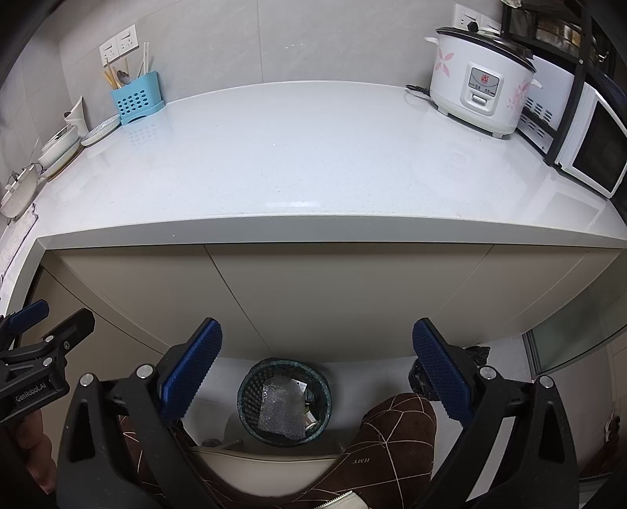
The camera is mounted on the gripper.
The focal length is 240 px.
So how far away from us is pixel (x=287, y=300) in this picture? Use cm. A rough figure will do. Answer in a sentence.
Pixel (x=287, y=300) appears at a camera distance of 38 cm.

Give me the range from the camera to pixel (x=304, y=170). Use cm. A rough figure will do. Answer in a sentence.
Looking through the camera, pixel (x=304, y=170) is about 25 cm away.

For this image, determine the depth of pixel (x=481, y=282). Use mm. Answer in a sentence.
The distance between the lens and pixel (x=481, y=282) is 349 mm.

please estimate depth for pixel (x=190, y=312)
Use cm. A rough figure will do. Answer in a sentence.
In this image, the depth of pixel (x=190, y=312) is roughly 44 cm.

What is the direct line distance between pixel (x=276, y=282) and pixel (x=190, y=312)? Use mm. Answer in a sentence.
As the crow flies, pixel (x=276, y=282) to pixel (x=190, y=312) is 246 mm.

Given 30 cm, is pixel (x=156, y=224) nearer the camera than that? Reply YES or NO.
YES

